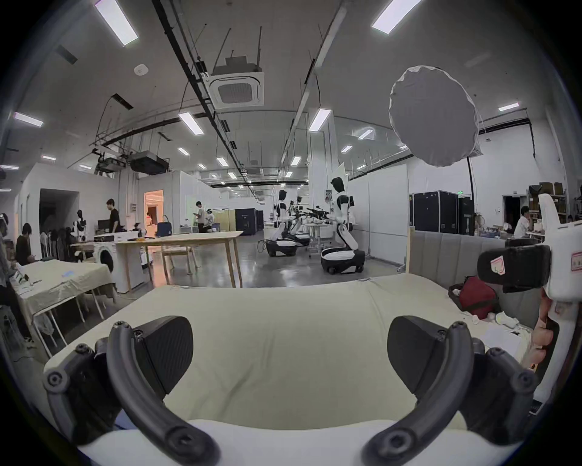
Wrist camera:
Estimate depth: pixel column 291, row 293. 3.4 ft.
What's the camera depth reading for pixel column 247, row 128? 21.2 ft.
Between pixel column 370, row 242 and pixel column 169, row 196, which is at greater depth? Pixel column 169, row 196.
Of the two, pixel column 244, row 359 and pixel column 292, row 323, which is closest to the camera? Pixel column 244, row 359.
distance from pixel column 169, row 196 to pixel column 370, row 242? 23.5 ft.
